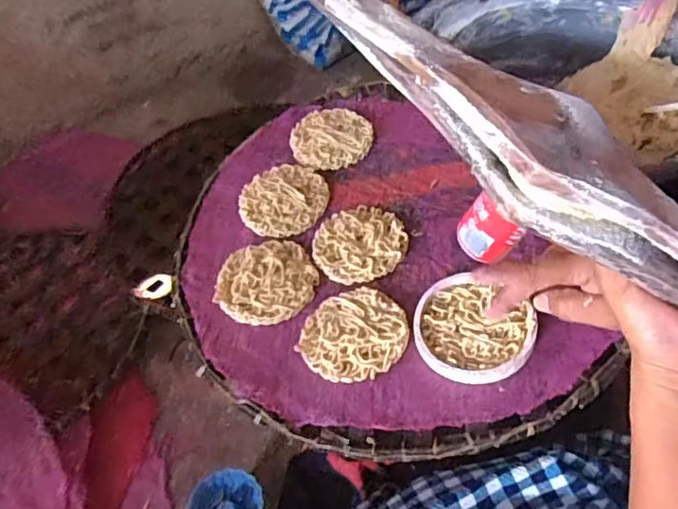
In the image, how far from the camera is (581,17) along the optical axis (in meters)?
0.808

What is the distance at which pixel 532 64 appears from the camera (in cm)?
89.0

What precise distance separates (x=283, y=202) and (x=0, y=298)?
0.468 m

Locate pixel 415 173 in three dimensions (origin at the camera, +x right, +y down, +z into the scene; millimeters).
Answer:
(70, -73, 523)

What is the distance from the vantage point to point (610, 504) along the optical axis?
40.4 centimetres

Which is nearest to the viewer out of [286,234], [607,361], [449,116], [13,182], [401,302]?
[449,116]

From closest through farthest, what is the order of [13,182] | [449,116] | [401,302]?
[449,116] → [401,302] → [13,182]

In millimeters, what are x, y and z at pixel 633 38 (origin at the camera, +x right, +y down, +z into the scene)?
(394, -291, 740)

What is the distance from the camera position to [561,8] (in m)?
0.811

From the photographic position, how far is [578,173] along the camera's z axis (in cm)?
26.0

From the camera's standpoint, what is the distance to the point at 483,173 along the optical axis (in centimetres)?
27.8

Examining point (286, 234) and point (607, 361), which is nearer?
point (607, 361)

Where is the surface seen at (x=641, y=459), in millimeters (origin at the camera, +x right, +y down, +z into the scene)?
(149, 101, 275)

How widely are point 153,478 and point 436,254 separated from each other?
0.377m

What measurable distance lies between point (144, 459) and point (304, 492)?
0.174 m

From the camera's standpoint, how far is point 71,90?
969 mm

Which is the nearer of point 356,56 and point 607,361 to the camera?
point 607,361

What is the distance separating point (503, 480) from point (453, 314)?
124mm

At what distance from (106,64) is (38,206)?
0.813 feet

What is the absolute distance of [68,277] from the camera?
79.4 cm

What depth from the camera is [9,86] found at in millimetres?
925

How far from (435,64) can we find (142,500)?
52.5 cm

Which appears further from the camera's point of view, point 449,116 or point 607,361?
point 607,361
